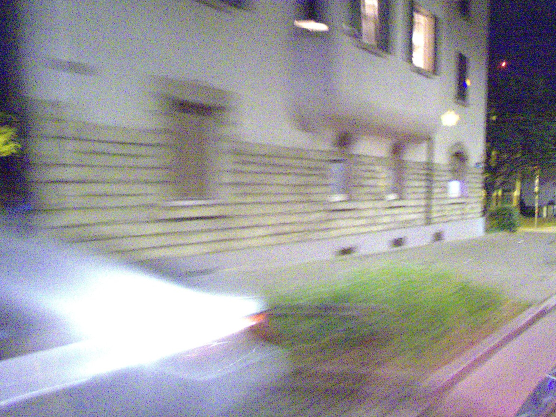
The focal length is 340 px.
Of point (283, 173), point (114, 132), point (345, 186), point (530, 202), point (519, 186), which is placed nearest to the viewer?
point (114, 132)

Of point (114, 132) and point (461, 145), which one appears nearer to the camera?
point (114, 132)

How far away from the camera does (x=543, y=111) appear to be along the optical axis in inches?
654

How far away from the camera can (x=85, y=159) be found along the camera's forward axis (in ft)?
15.8

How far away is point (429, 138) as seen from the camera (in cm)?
1114

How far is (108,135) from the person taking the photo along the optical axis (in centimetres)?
501

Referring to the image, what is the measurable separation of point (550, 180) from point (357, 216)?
4304cm

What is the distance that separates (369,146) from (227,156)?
4456mm

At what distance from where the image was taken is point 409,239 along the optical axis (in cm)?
1046

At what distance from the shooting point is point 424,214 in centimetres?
1115

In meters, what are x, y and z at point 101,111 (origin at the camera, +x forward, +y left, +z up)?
(4.96, 2.54, 1.34)

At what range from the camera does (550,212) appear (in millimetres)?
37350

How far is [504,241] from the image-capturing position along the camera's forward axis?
1225 cm

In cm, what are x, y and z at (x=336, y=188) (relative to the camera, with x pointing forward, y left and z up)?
(872, -149, 48)

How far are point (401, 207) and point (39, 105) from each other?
354 inches

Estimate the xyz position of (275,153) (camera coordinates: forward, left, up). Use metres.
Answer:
(7.04, 0.05, 1.08)

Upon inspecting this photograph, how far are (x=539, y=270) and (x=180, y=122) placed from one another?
793 cm

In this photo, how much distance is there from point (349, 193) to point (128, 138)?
222 inches

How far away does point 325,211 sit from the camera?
8.09 m

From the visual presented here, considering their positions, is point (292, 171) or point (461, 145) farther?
point (461, 145)

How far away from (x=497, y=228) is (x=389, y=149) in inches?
406

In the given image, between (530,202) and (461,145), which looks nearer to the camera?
(461,145)

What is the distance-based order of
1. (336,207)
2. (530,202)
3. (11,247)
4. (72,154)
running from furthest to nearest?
(530,202) > (336,207) > (72,154) > (11,247)
